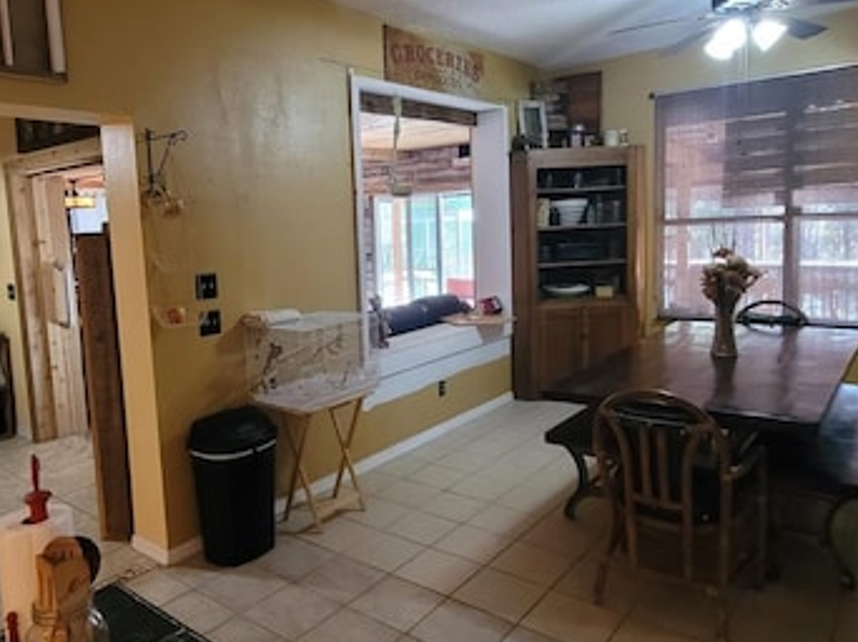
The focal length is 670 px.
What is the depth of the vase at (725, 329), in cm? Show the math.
Endpoints: (724, 302), (724, 358)
True size ≈ 27.0 cm
Size in the image = 358 − 302 = 56 px
Distance from the camera = focal length × true size / size in the image = 670 × 27.0 / 56 = 323.0 cm
